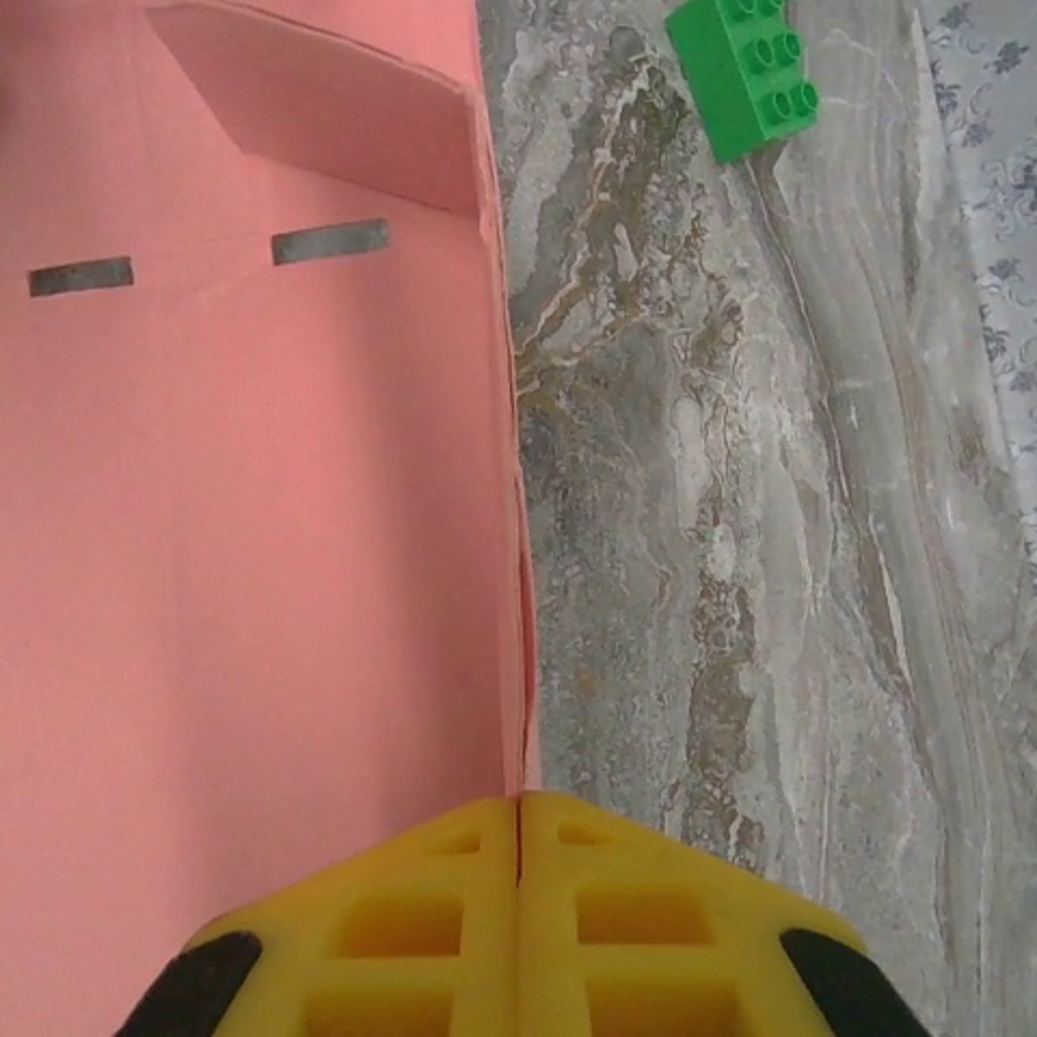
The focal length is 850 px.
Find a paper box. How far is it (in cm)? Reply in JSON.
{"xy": [171, 560], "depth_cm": 15.9}
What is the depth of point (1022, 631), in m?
0.36
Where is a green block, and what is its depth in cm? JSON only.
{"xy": [737, 48], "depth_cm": 25.2}
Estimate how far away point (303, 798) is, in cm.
15.4
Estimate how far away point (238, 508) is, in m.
0.16
